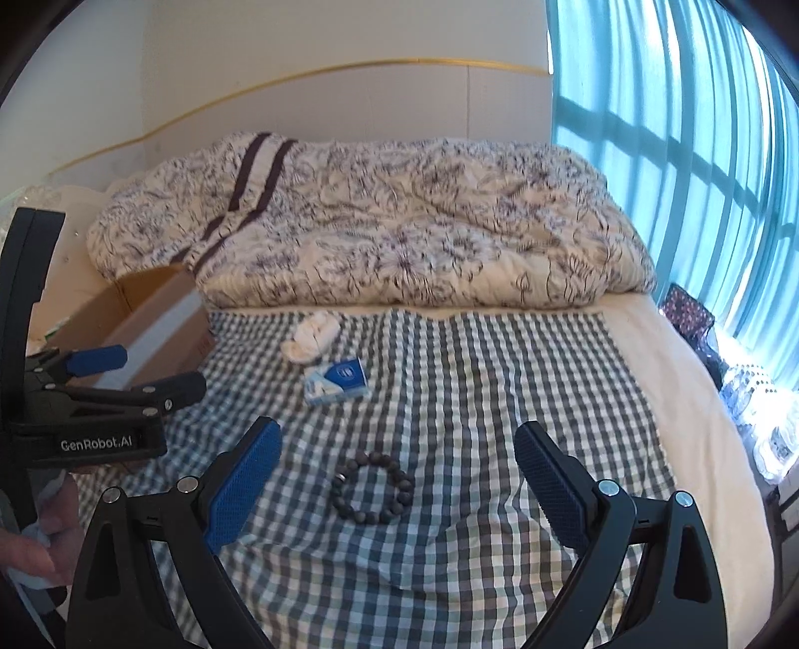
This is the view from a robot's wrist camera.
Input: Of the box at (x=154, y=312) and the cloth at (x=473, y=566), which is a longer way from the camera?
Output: The box.
